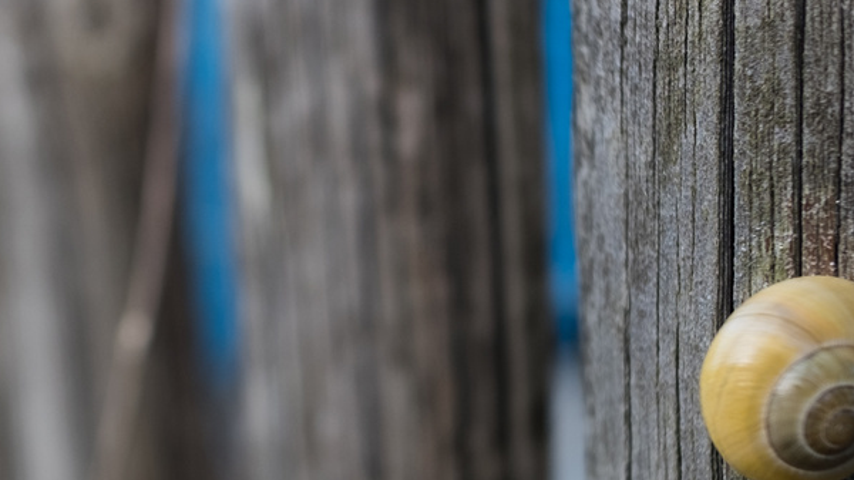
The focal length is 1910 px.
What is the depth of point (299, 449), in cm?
25.2
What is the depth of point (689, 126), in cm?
20.0
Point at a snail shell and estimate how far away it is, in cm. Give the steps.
Location: (800, 382)
Endpoints: (753, 479), (850, 282)
Size in pixels = √((850 − 753)² + (479 − 282)²) = 220 px
True size ≈ 2.2 cm
Depth = focal length × true size ÷ size in pixels = 1910 × 2.2 ÷ 220 = 19.1 cm
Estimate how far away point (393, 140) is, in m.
0.240
